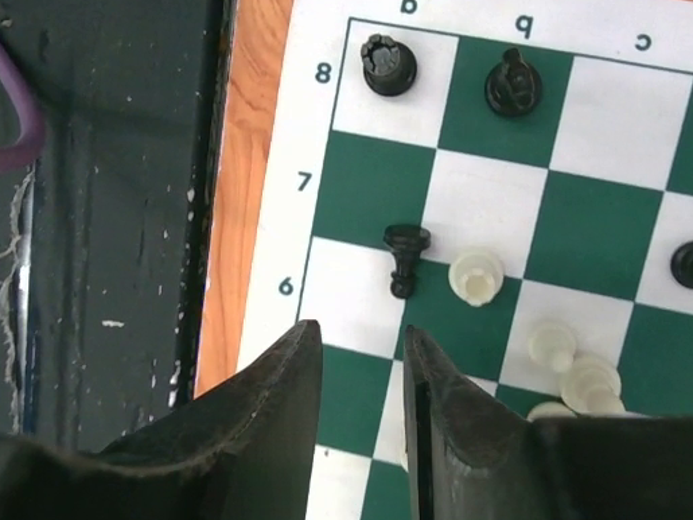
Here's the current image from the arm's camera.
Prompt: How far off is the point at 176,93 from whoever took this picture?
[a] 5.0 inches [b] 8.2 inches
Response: b

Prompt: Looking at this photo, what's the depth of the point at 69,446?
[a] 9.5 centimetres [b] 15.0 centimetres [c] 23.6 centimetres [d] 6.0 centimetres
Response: c

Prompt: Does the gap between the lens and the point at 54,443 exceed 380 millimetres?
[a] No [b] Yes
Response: a

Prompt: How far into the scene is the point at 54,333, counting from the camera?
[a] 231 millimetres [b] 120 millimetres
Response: a

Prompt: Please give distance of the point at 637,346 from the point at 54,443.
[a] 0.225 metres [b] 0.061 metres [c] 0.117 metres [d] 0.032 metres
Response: a

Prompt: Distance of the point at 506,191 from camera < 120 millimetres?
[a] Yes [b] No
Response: b

